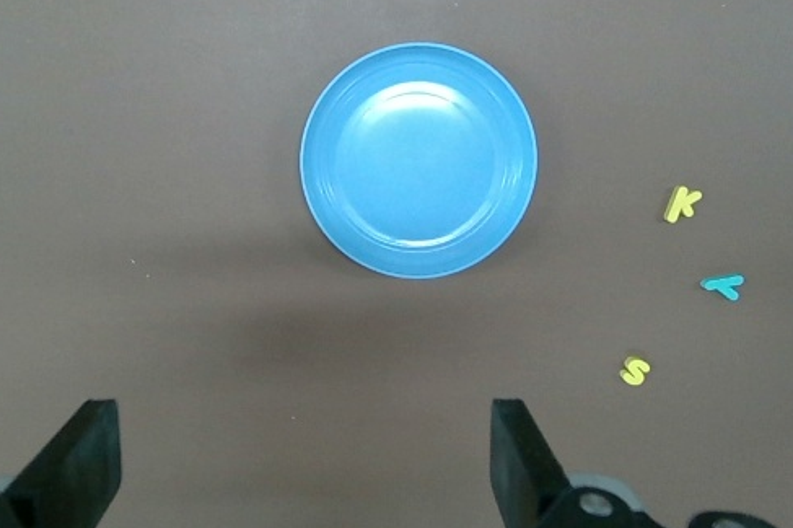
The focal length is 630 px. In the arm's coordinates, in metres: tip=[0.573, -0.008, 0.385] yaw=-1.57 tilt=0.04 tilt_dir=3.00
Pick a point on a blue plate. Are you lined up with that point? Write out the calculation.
Blue plate: pixel (419, 144)
Going straight down, the gripper lands at: (337, 190)
Offset right in the image ~ 0.071 m
Offset up in the image ~ 0.038 m
Image right, in the arm's axes = (cos(yaw), sin(yaw)) = (cos(-1.57), sin(-1.57)) = (0.001, -1.000)
Image up, in the arm's axes = (-sin(yaw), cos(yaw)) = (1.000, 0.001)
Move = offset right * image right + offset up * image up = 0.071 * (0.001, -1.000) + 0.038 * (1.000, 0.001) = (0.038, -0.071) m
Target = tip + move = (0.573, -0.008) + (0.038, -0.071) = (0.611, -0.079) m
Length of the move = sqrt(0.038**2 + (-0.071)**2) = 0.081 m
Lined up (within 0.02 m)? 0.081 >= 0.02, so no
